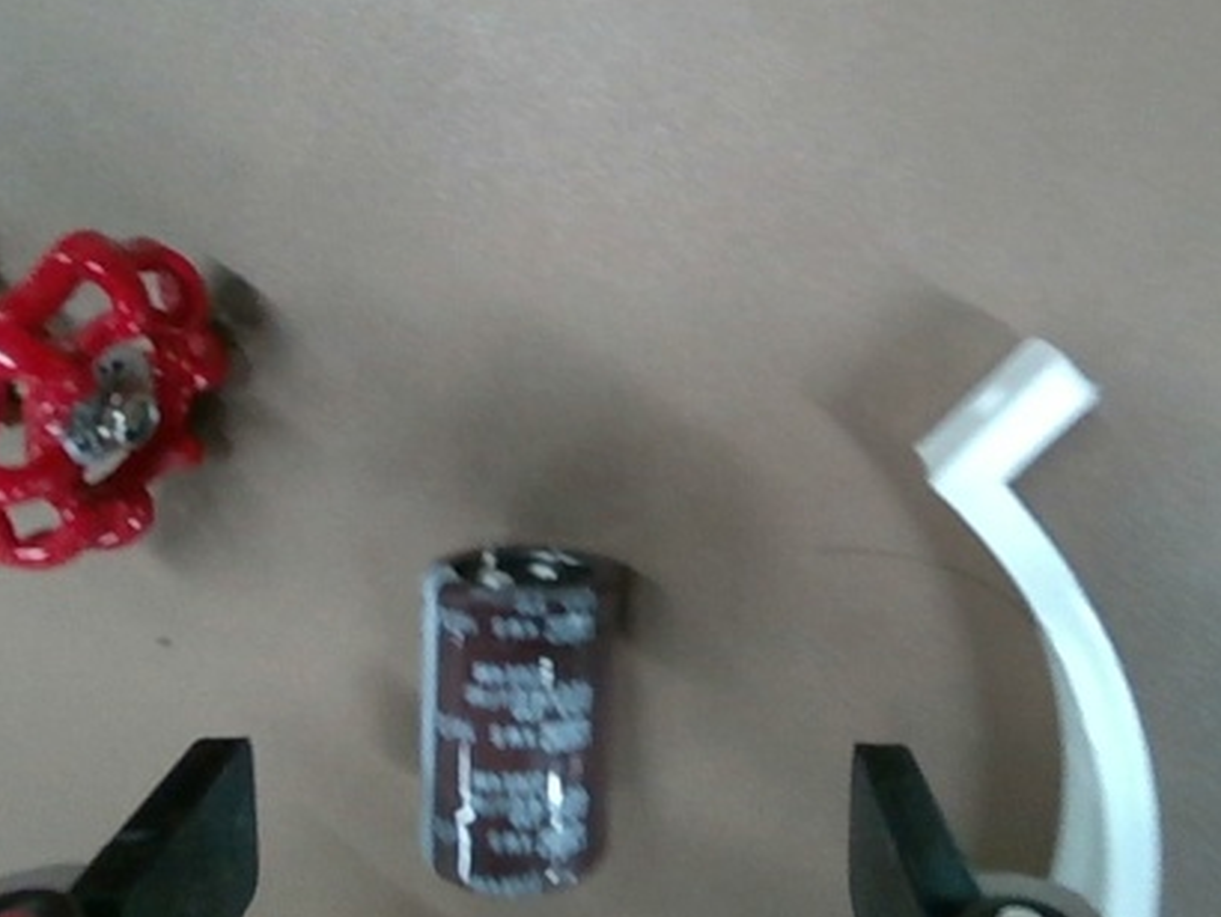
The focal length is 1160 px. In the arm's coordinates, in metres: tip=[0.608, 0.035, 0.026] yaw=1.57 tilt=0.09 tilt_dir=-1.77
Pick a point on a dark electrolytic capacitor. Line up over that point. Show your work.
Dark electrolytic capacitor: at (522, 719)
Going straight down, the gripper lands at: (556, 800)
Gap right in the image ~ -0.005 m
Gap up in the image ~ 0.013 m
Image right, in the arm's axes = (cos(yaw), sin(yaw)) = (cos(1.57), sin(1.57)) = (0.001, 1.000)
Image up, in the arm's axes = (-sin(yaw), cos(yaw)) = (-1.000, 0.001)
Move = gap right * image right + gap up * image up = -0.005 * (0.001, 1.000) + 0.013 * (-1.000, 0.001) = (-0.013, -0.005) m
Goal = tip + move = (0.608, 0.035) + (-0.013, -0.005) = (0.595, 0.030) m
Length of the move = sqrt((-0.013)**2 + (-0.005)**2) = 0.014 m
Lined up to begin with (within 0.02 m)? 0.014 < 0.02, so yes
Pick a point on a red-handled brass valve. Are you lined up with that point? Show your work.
Red-handled brass valve: at (67, 400)
Going straight down, the gripper lands at: (556, 800)
Gap right in the image ~ -0.062 m
Gap up in the image ~ 0.062 m
Image right, in the arm's axes = (cos(yaw), sin(yaw)) = (cos(1.57), sin(1.57)) = (0.001, 1.000)
Image up, in the arm's axes = (-sin(yaw), cos(yaw)) = (-1.000, 0.001)
Move = gap right * image right + gap up * image up = -0.062 * (0.001, 1.000) + 0.062 * (-1.000, 0.001) = (-0.062, -0.062) m
Goal = tip + move = (0.608, 0.035) + (-0.062, -0.062) = (0.546, -0.027) m
Length of the move = sqrt((-0.062)**2 + (-0.062)**2) = 0.088 m
Lined up (within 0.02 m)? 0.088 >= 0.02, so no
